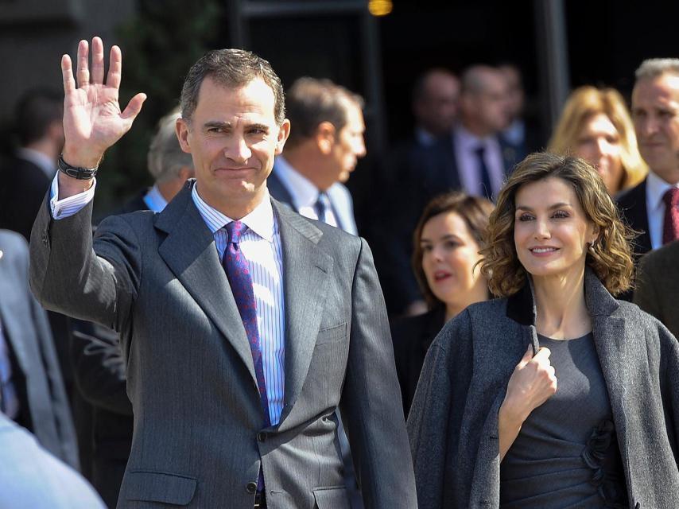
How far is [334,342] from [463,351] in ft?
3.39

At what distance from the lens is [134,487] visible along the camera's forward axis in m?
6.32

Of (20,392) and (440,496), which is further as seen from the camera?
(20,392)

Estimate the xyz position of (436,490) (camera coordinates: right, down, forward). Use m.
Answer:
(0.30, 0.72, 7.55)

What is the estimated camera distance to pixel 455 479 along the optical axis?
24.7 feet

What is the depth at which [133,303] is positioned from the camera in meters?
6.46

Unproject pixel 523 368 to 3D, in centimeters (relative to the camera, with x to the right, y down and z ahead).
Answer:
(55, 34, 736)

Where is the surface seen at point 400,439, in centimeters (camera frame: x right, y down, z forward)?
(17, 52, 691)

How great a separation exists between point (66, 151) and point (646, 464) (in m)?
2.24

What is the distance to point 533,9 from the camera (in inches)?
697

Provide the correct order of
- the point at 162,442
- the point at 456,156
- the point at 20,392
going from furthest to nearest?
the point at 456,156, the point at 20,392, the point at 162,442

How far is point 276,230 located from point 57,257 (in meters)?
1.19

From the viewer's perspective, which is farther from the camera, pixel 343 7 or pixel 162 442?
pixel 343 7

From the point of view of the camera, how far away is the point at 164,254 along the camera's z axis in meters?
6.57

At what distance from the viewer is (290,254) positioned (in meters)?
6.81

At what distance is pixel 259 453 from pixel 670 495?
1.59 m

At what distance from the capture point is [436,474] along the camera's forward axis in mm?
7562

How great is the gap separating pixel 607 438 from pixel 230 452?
141 centimetres

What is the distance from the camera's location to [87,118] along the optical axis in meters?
6.10

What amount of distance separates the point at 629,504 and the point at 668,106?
2889 millimetres

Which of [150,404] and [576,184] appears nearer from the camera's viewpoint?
[150,404]

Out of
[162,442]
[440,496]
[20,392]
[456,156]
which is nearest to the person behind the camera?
[162,442]

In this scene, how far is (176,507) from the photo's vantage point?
20.6 feet
